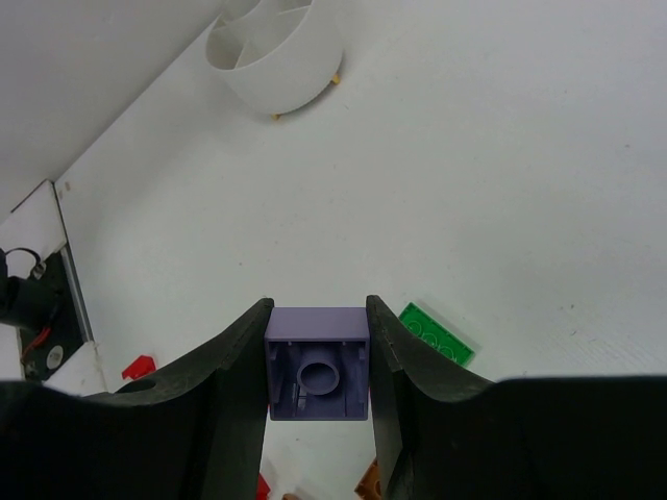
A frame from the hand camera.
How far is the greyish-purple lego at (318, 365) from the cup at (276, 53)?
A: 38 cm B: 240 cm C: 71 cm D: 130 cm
A

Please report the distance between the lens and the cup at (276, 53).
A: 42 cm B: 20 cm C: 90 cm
A

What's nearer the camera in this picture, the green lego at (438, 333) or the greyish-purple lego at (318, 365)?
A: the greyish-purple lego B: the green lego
A

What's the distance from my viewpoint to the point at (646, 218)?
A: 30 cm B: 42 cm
A

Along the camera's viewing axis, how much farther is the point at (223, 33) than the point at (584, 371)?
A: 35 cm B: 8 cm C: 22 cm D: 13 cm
C

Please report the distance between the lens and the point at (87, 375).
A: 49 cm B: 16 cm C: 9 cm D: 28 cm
A

